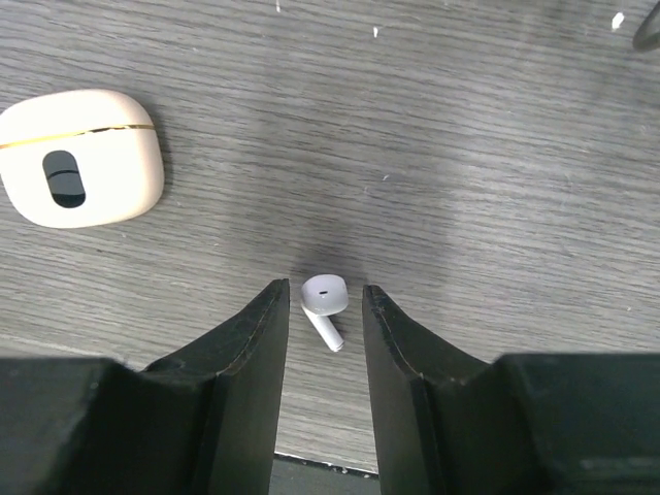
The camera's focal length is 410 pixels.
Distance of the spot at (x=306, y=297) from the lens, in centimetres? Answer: approximately 14.7 cm
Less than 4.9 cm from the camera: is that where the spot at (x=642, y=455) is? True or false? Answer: true
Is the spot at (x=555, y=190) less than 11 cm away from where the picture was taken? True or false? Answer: false
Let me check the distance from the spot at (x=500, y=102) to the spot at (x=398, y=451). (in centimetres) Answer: approximately 12.0 cm
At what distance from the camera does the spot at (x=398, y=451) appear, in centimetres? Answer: approximately 7.3 cm
